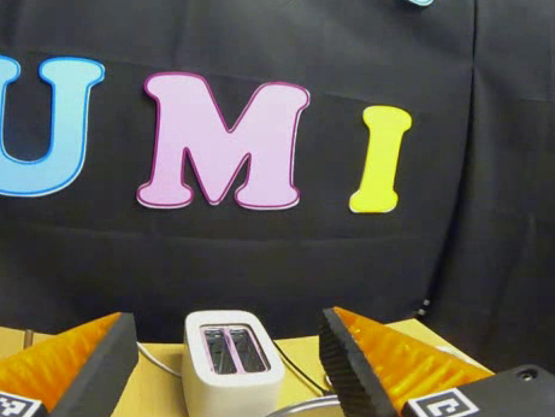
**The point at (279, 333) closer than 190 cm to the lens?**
yes

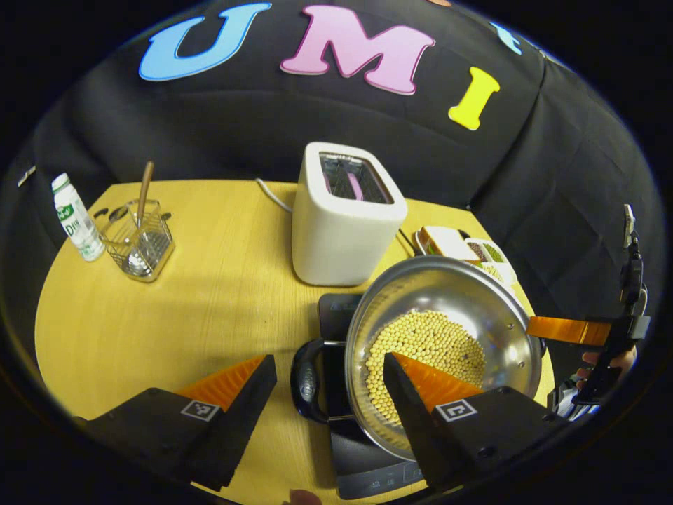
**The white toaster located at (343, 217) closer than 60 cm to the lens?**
yes

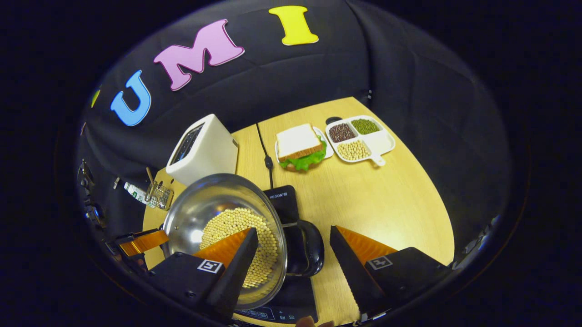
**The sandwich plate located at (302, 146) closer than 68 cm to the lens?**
yes

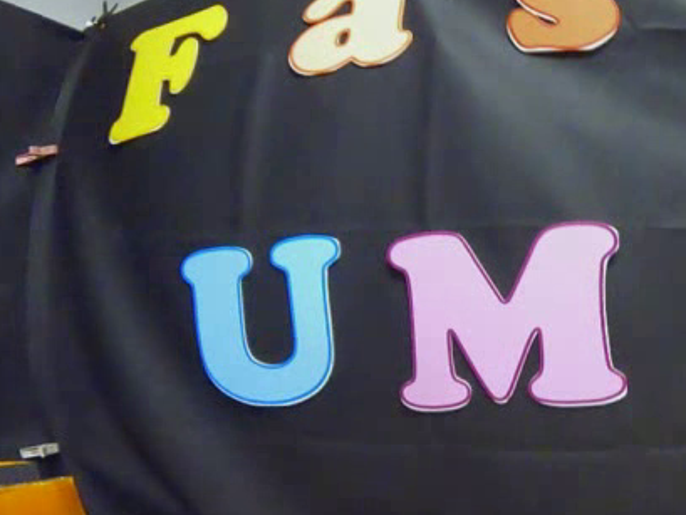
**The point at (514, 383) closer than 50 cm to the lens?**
no

